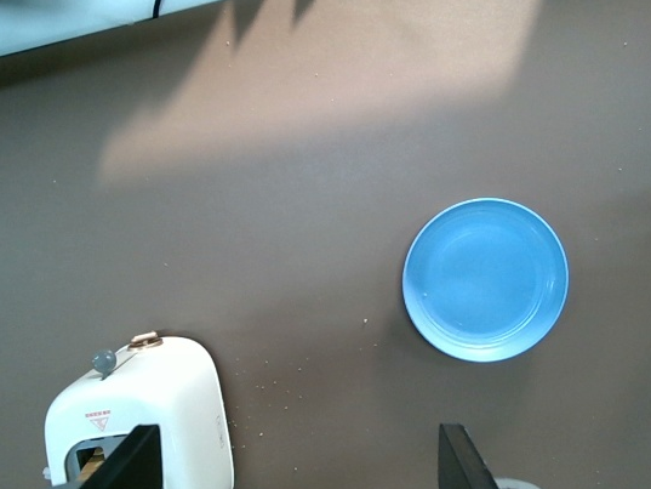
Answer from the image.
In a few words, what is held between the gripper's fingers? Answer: Nothing that can be seen
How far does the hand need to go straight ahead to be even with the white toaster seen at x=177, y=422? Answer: Approximately 27.0 cm.
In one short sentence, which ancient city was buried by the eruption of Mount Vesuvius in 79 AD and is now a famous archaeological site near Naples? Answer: The city was Pompeii.
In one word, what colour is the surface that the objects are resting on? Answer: Brown
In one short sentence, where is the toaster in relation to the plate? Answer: The toaster is to the left of the plate and lower down in the photo.
